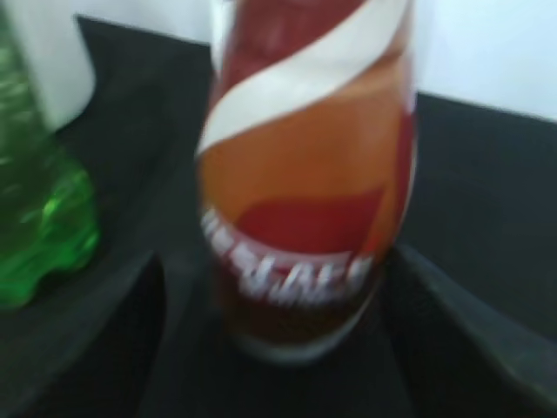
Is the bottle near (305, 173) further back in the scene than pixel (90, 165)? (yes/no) No.
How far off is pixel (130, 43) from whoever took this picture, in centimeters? 32 centimeters.
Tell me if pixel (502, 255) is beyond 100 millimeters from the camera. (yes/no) Yes.
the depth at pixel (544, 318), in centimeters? 17 centimeters.
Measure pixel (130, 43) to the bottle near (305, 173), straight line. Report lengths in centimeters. 28 centimeters.
